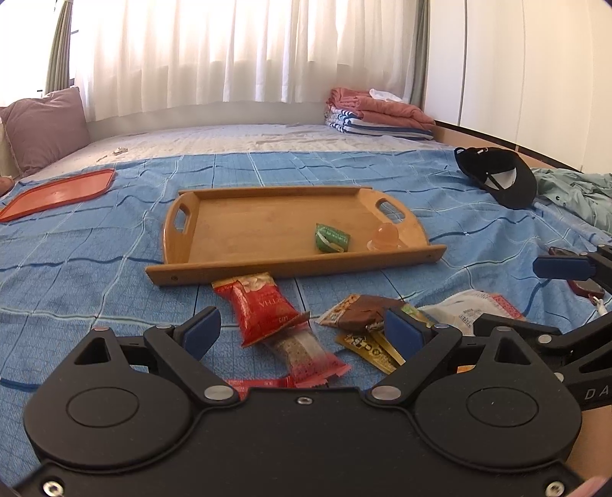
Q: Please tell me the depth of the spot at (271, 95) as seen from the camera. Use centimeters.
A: 153 centimeters.
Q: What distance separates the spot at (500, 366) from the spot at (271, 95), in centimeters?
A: 174 centimeters.
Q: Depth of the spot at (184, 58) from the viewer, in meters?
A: 1.29 meters.
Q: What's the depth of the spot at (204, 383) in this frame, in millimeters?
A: 62 millimeters.
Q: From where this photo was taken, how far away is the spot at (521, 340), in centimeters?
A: 7 centimeters.
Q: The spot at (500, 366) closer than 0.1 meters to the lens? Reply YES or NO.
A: YES.
